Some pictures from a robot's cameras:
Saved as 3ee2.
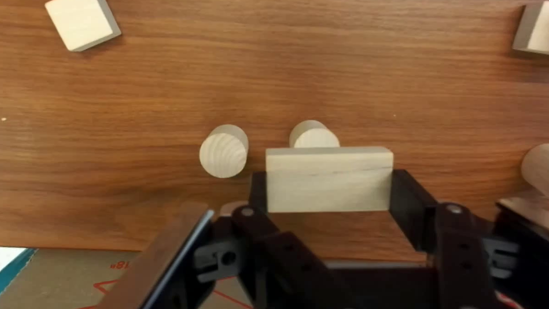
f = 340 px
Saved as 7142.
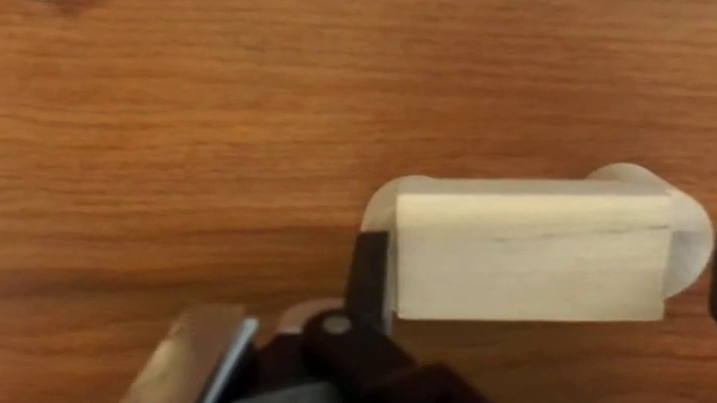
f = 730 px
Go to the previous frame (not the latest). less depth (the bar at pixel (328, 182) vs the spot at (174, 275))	the spot at (174, 275)
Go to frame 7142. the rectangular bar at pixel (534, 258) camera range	14.9cm
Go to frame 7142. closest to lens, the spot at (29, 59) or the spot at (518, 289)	the spot at (518, 289)
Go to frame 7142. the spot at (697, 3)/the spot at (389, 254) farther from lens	the spot at (697, 3)
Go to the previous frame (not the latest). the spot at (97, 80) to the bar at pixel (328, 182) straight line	16.5cm
